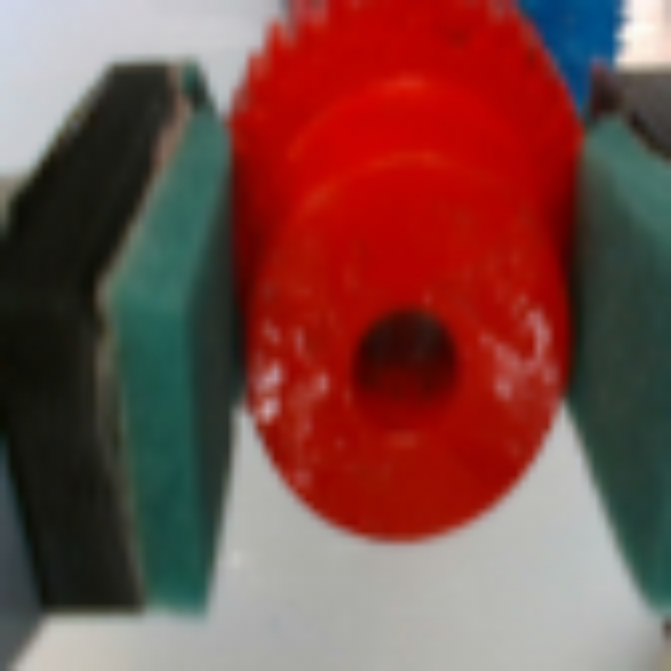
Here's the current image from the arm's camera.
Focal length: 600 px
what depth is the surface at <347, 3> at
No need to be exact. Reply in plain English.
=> Looking through the camera, the surface at <347, 3> is about 10 cm away.
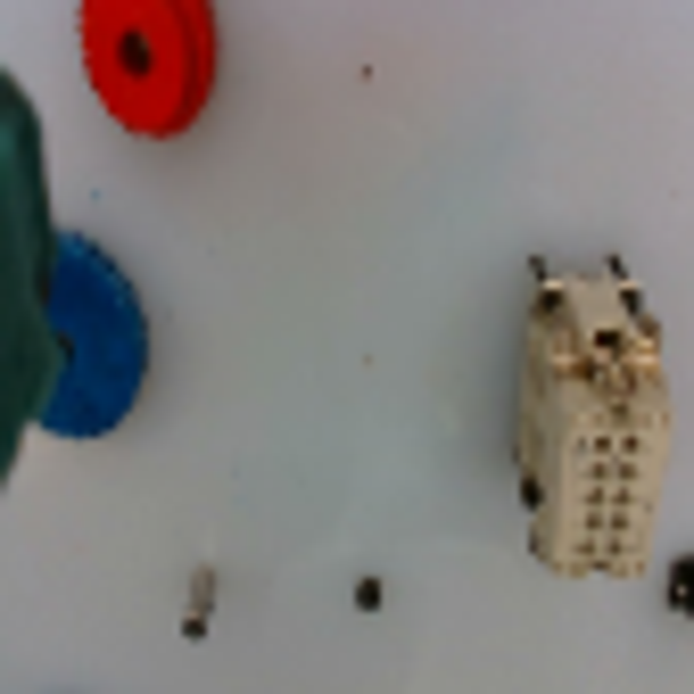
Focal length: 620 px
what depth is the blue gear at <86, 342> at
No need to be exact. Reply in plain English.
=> Looking through the camera, the blue gear at <86, 342> is about 28 cm away.
